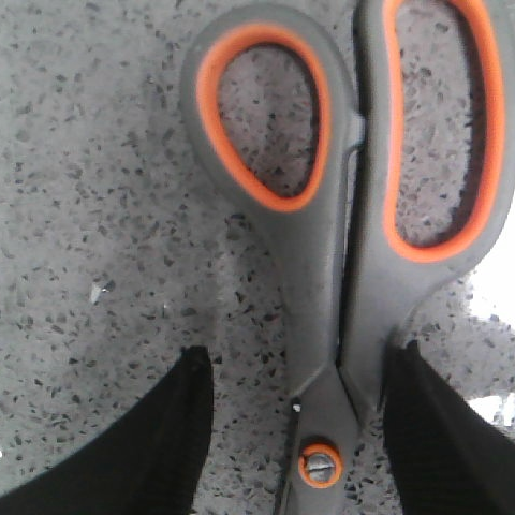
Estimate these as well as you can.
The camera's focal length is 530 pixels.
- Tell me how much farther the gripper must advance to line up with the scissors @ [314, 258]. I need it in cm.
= 2
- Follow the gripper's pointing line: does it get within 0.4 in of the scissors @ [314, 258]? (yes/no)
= no
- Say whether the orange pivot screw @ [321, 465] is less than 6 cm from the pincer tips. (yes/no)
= yes
